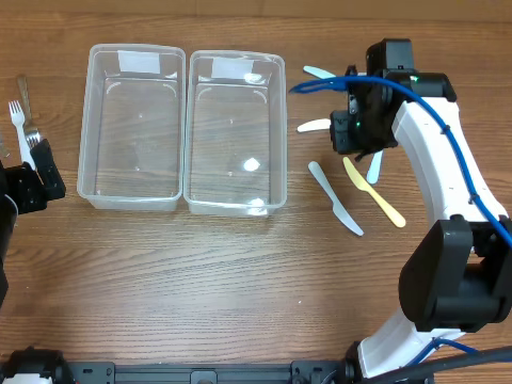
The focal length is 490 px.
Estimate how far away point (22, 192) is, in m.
0.57
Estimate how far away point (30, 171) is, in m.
0.56
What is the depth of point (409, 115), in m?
0.57
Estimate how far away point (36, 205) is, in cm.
58.2
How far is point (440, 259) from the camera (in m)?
0.46
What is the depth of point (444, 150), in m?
0.53
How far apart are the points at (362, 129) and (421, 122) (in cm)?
17.2
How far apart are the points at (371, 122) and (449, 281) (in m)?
0.29
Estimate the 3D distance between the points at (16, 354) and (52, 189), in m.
0.27
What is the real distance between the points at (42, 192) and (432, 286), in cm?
43.7
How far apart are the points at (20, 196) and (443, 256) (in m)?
0.46
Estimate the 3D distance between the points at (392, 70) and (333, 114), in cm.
13.1
